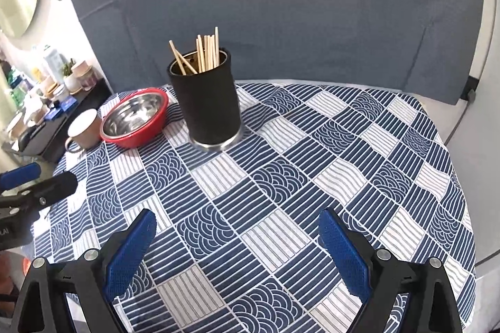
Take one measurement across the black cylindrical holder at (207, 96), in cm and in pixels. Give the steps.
Real span ≈ 10.1 cm
Opposite edges: (180, 109), (237, 95)
Span in pixels = √((237 - 180)² + (109 - 95)²) = 59 px
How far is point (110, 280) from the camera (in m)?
0.06
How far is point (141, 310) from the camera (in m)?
0.23
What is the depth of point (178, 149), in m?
0.42
